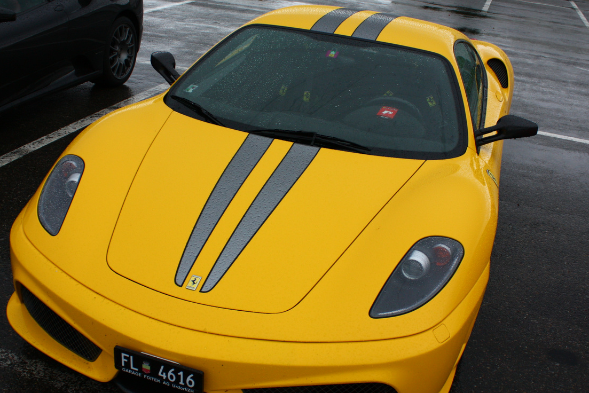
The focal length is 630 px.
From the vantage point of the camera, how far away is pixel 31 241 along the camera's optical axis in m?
2.46

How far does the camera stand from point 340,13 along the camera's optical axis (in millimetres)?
3643

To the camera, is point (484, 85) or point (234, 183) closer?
point (234, 183)

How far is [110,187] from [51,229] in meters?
0.30

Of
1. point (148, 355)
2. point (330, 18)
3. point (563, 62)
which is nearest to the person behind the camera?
point (148, 355)

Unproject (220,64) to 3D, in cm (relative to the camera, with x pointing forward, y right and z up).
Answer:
(341, -40, 71)

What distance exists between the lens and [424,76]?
3.25m

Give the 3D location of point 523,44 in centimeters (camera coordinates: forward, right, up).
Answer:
(1145, 415, 277)

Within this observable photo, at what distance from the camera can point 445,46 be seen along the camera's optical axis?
137 inches

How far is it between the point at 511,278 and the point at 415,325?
1.75 metres

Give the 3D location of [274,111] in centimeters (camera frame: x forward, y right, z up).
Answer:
(306, -10, 41)

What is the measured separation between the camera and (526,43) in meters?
11.6

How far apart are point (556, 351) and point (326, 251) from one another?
148cm

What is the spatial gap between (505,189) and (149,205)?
10.8 feet

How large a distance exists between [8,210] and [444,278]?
277 cm

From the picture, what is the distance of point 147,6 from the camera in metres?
10.6

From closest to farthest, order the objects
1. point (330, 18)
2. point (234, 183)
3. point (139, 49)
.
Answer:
point (234, 183) < point (330, 18) < point (139, 49)

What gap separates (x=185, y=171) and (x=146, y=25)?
7163 millimetres

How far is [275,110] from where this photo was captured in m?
3.07

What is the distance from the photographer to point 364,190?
2628 millimetres

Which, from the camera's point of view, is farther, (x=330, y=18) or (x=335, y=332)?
(x=330, y=18)

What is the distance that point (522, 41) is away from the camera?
38.3ft

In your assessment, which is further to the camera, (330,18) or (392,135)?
(330,18)
